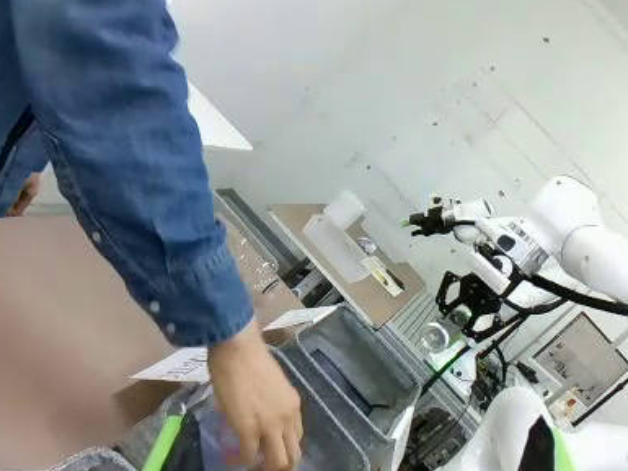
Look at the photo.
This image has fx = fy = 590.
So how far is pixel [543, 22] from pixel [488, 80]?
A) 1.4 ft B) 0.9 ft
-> A
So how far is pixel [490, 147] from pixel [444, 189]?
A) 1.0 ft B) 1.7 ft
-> A
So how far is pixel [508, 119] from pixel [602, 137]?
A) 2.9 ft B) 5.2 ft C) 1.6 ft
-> C
